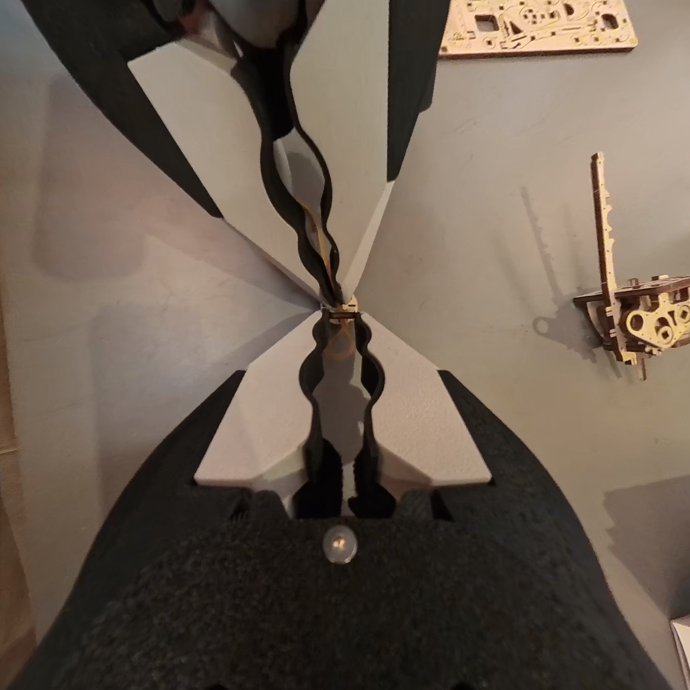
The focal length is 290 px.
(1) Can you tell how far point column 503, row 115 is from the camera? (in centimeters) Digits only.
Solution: 19.6
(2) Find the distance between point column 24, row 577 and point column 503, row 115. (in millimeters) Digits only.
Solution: 364
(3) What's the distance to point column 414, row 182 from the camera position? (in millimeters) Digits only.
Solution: 180
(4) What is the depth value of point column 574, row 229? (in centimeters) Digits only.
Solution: 19.1
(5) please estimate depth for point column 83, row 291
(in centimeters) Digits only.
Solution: 14.6
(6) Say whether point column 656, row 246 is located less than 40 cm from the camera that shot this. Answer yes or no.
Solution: Yes
